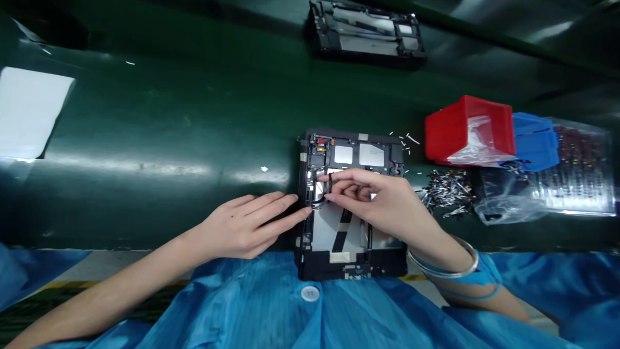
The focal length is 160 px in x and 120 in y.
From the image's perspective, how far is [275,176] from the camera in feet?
0.829

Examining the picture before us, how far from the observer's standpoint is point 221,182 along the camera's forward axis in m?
0.223

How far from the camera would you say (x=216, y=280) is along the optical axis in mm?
209

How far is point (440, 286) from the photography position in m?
0.242

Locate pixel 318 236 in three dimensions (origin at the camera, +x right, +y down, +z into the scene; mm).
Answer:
(9, 101, 207)

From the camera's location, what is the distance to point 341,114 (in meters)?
0.305

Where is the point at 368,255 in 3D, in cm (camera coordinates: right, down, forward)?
(7.3, 13.8, 22.4)

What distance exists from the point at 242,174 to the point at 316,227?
0.143 metres

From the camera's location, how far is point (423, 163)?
1.166ft

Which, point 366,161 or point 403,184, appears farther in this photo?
point 366,161

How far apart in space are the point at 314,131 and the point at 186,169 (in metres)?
0.196

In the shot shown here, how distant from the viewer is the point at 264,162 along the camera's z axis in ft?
0.820

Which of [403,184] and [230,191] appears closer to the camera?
[403,184]

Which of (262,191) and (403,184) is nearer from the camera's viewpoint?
(403,184)

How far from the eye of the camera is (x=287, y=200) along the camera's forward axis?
0.177 m

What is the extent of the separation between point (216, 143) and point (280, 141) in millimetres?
100

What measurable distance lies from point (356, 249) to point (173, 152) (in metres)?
0.312

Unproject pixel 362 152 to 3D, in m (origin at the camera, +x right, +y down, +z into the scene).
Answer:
(0.074, -0.043, 0.244)

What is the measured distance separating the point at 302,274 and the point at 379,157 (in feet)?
0.742

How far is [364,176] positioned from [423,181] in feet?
0.792

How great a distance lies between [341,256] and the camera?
21.6cm
